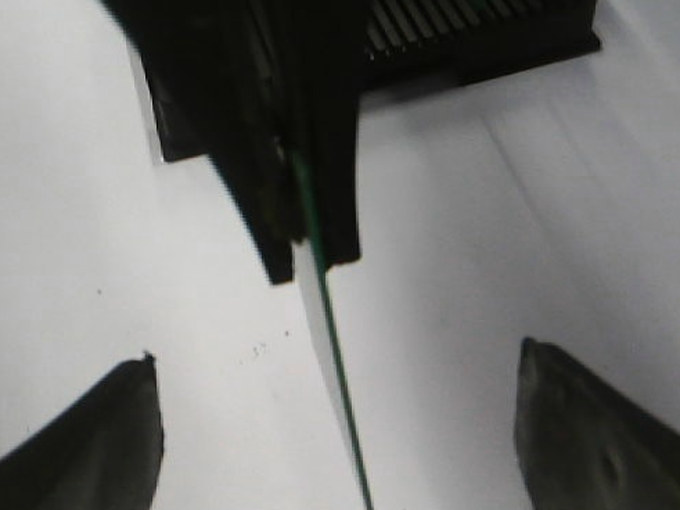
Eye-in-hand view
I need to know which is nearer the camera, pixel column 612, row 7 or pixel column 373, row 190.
pixel column 373, row 190
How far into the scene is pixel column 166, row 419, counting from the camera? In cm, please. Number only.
31.2
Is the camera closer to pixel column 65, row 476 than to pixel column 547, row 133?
Yes.
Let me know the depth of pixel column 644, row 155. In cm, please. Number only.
38.3
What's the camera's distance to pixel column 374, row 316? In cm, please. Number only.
33.7
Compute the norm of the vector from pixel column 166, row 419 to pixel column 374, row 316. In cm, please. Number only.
10.8
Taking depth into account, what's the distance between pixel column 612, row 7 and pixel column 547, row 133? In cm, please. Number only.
11.5
